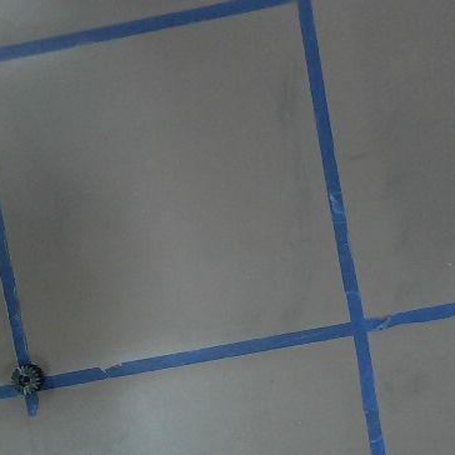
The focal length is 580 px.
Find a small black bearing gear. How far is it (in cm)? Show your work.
Location: (26, 378)
Endpoints: (11, 379), (44, 379)
Size in the image = 44 - 11 = 33 px
Real size: about 2.3 cm
Distance = focal length * real size / size in the image = 580 * 2.3 / 33 = 40.4 cm
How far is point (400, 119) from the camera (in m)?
0.407
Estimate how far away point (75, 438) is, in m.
0.432
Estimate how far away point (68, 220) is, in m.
0.419
